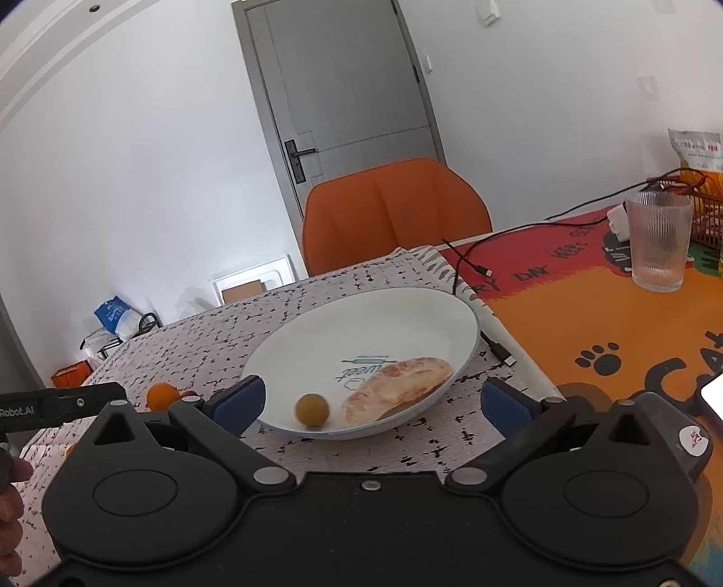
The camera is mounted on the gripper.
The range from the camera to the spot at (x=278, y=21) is 1.31 m.
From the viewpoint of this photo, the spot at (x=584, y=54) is 0.51 m away.
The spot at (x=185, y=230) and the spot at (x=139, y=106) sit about 0.83 m from each other.
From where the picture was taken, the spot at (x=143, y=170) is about 1.50 m away.
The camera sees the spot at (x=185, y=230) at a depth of 1.67 m.
